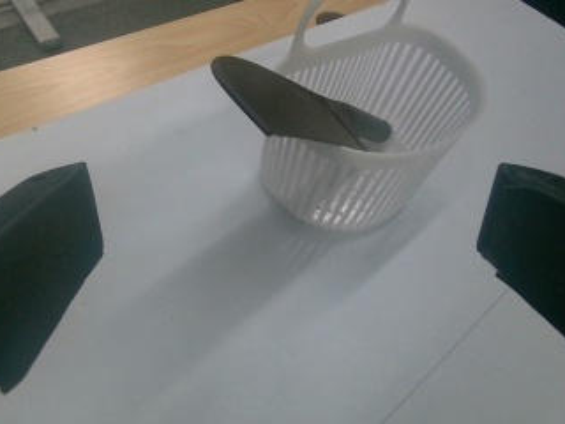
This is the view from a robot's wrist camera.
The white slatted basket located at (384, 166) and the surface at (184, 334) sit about 146 mm from each other.
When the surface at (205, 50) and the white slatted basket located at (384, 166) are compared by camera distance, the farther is the surface at (205, 50).
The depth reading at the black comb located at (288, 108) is 165 mm.
